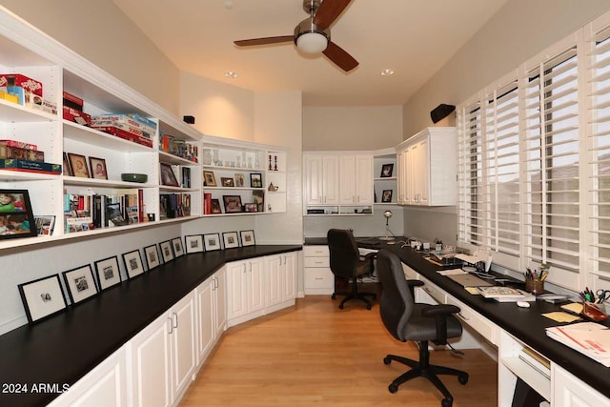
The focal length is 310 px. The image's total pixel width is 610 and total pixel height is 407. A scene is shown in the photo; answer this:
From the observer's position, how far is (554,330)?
1.51 m

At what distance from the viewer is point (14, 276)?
163 centimetres

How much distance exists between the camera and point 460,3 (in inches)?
104

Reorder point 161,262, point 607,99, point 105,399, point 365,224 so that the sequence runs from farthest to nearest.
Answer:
point 365,224 → point 161,262 → point 607,99 → point 105,399

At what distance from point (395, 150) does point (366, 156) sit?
489mm

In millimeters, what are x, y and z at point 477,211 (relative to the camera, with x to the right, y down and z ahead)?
(1710, 76, 3121)

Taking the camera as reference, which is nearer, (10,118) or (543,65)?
(10,118)

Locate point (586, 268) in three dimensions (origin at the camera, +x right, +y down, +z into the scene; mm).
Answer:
(1676, 386, 1869)

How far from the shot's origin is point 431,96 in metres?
4.31

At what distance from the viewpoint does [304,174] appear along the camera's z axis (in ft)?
17.0

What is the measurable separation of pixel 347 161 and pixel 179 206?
282 cm

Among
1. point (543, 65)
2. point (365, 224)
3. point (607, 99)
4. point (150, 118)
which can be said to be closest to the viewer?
point (607, 99)

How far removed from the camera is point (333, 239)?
14.5 feet

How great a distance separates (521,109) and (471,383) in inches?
87.8

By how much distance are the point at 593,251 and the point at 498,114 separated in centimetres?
140

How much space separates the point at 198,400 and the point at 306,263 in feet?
8.70

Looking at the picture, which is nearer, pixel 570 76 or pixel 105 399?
pixel 105 399

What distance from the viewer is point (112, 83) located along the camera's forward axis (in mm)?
2021

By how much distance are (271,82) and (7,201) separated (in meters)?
3.50

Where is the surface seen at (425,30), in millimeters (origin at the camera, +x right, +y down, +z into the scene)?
(1183, -1693, 3082)

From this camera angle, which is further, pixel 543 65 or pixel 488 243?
pixel 488 243

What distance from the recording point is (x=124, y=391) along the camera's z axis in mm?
1604

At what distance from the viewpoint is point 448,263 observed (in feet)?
10.2
